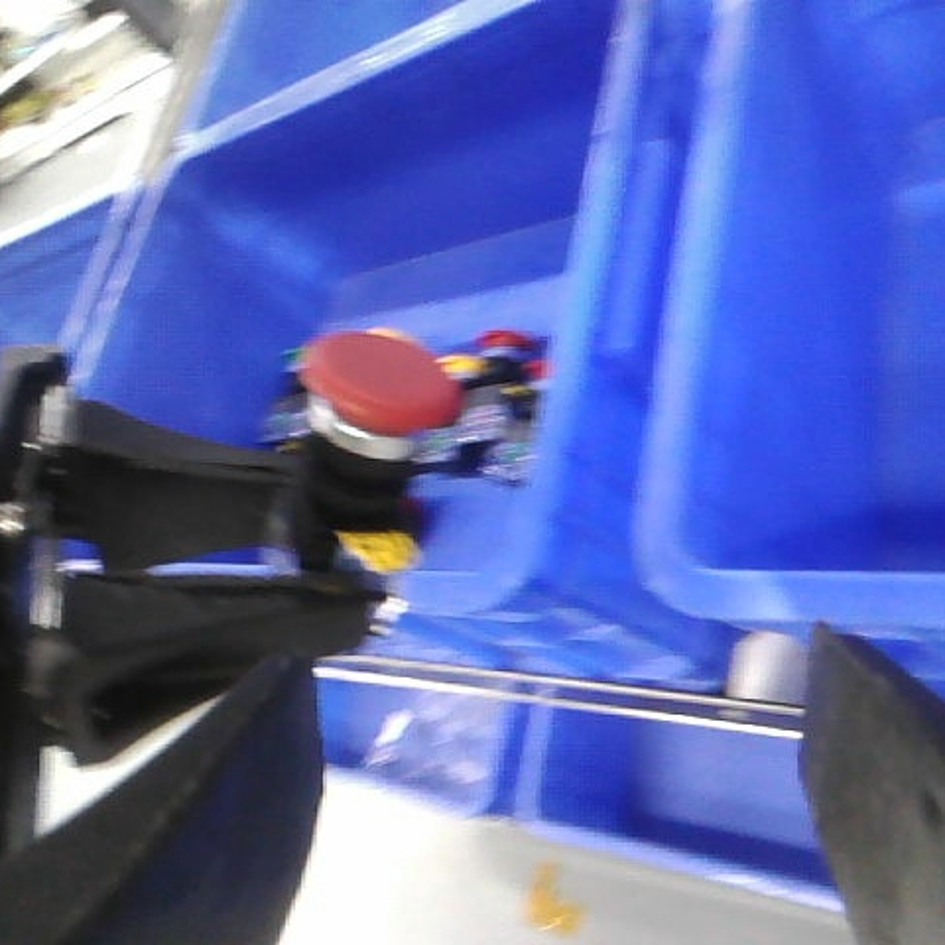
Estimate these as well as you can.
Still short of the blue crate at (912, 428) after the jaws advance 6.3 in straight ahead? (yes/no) yes
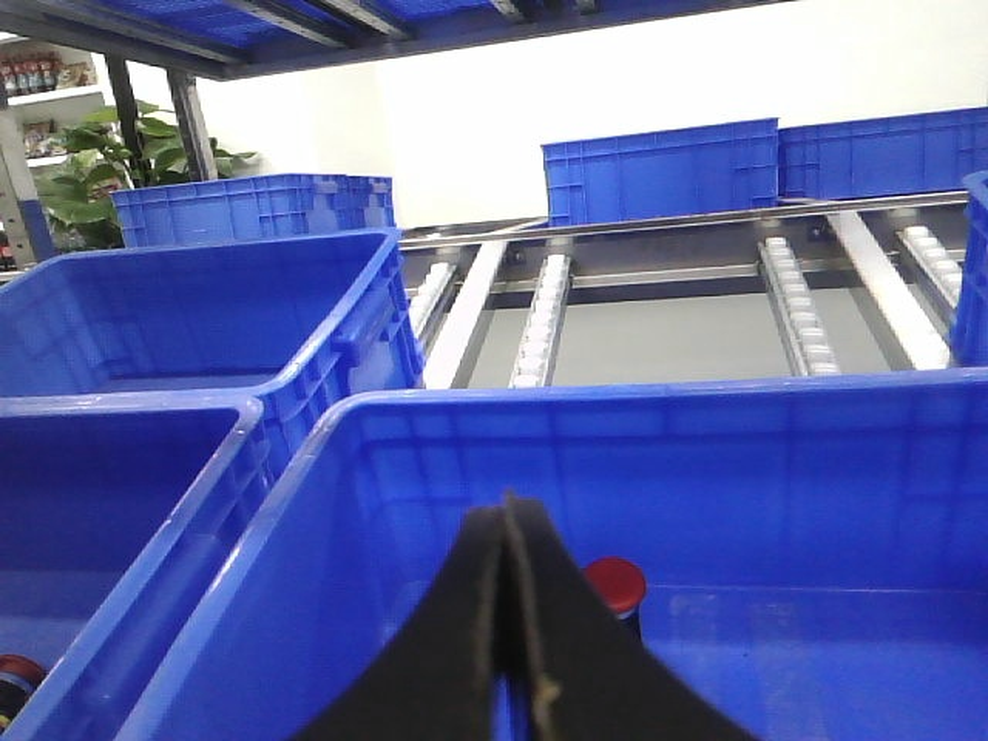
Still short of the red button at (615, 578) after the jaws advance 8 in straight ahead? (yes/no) yes
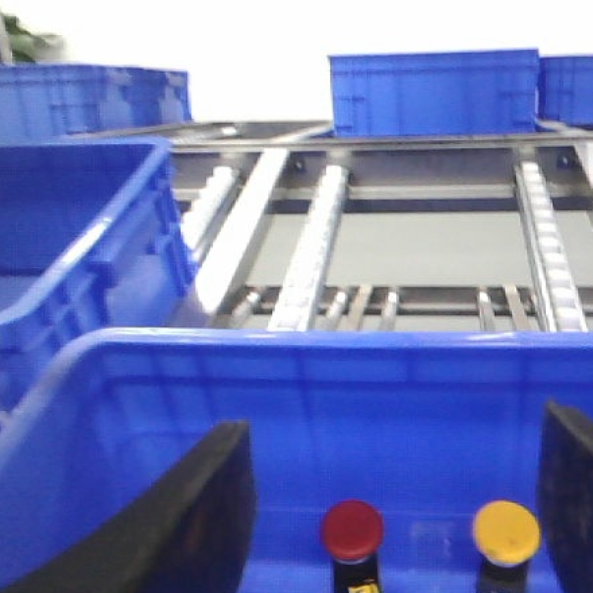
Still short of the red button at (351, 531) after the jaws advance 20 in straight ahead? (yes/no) no
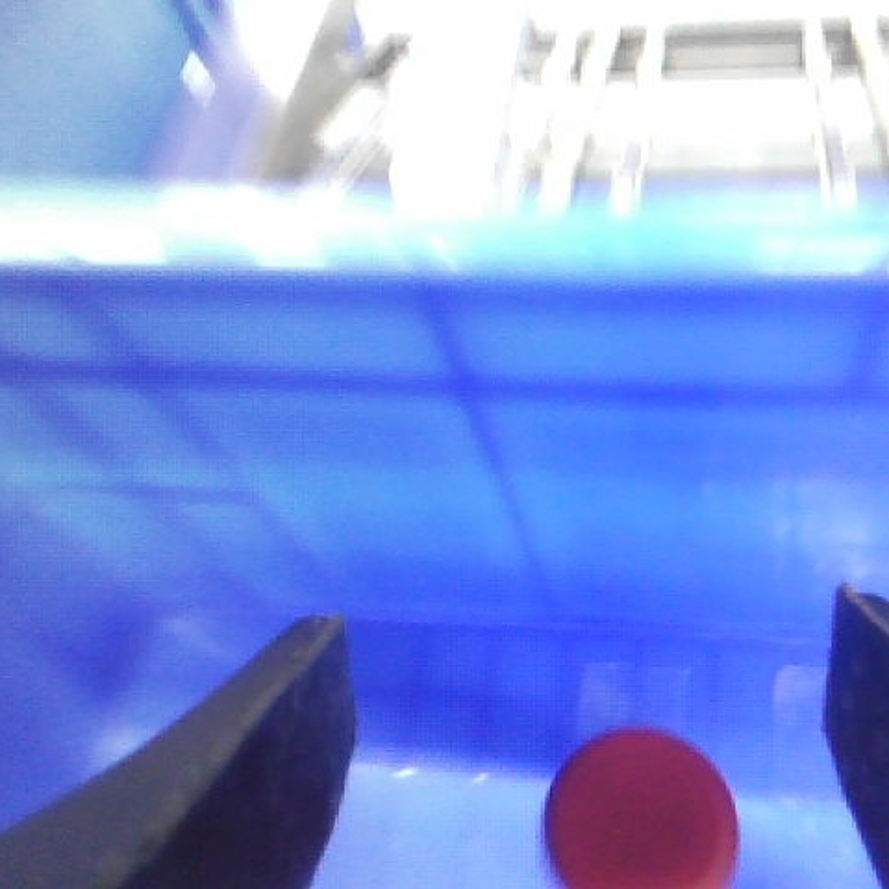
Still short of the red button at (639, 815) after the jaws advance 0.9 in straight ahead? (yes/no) yes
